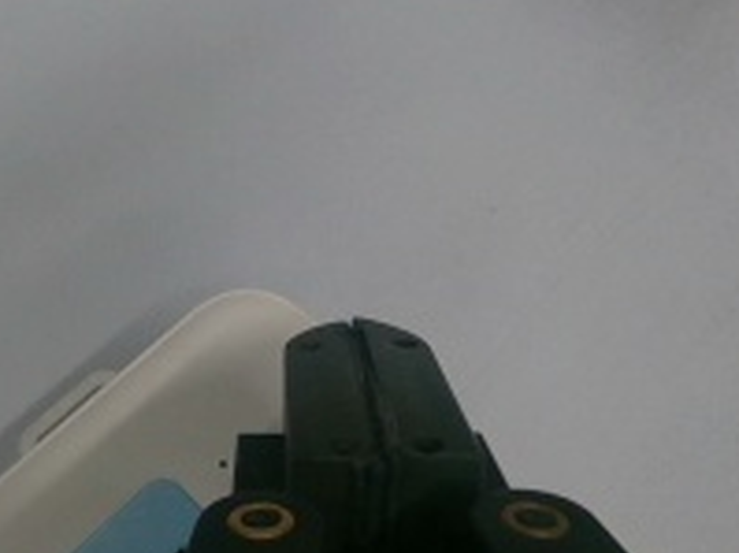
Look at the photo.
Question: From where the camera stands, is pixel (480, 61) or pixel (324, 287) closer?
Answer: pixel (324, 287)

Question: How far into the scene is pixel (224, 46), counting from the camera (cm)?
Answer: 17.0 cm

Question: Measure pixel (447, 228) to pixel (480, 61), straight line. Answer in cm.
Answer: 4.0 cm

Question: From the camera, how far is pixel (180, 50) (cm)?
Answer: 16.8 cm

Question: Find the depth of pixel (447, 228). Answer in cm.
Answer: 16.4 cm

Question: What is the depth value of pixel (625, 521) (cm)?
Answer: 15.0 cm

